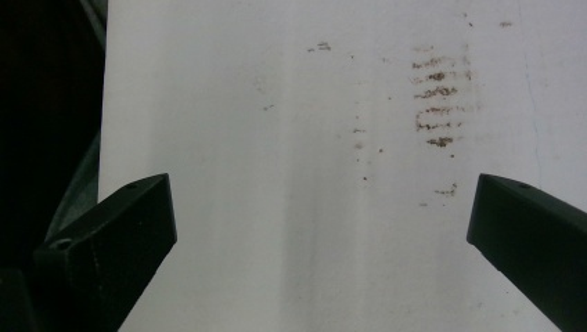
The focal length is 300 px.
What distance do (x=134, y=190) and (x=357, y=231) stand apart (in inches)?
5.85

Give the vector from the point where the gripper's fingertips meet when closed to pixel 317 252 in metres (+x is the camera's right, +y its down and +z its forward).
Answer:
(0.008, 0.048, 0.085)

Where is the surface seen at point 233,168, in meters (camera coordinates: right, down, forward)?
(-0.040, 0.001, 0.207)

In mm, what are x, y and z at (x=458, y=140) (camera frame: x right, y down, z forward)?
(111, -18, 199)

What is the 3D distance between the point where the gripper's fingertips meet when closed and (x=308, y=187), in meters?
0.090

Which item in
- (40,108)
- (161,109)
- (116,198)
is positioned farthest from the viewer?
(40,108)

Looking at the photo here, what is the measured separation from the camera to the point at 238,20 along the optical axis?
0.217 metres

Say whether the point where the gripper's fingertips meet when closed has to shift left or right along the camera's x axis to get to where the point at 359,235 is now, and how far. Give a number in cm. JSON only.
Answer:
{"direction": "right", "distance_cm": 3.5}

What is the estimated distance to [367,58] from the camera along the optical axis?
0.208 meters

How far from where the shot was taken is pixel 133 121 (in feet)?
0.703

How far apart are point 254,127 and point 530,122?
0.185 m

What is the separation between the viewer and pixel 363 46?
0.687ft

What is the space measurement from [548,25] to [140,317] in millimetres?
339

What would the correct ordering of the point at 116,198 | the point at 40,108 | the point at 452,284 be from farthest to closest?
the point at 40,108 > the point at 452,284 > the point at 116,198

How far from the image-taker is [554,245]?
0.226ft

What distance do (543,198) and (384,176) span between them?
0.407 ft

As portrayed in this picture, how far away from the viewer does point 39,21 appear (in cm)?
26.4

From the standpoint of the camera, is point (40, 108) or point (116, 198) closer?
point (116, 198)

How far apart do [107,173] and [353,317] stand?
19.5cm

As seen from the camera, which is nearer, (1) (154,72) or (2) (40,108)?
(1) (154,72)

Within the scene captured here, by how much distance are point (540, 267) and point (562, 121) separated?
17.9 cm

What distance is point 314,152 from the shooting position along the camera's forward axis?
204 millimetres

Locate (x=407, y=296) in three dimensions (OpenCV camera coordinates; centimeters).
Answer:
(7.4, 8.3, 19.1)

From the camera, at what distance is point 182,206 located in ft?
0.676

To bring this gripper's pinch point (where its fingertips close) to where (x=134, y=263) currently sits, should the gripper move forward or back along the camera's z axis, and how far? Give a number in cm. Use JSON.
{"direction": "back", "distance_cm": 3.7}

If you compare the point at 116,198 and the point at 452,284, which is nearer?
the point at 116,198

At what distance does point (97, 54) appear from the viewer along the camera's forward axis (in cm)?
30.4
